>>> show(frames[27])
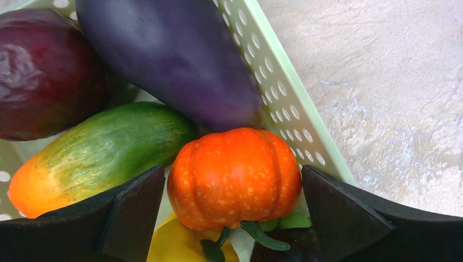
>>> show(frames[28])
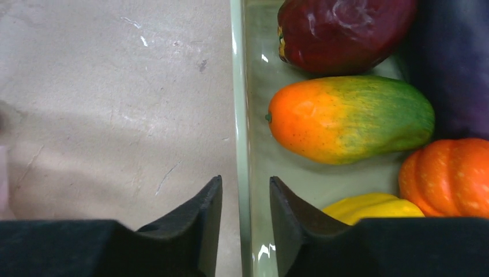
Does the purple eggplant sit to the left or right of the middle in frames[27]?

Left

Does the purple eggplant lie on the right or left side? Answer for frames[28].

Right

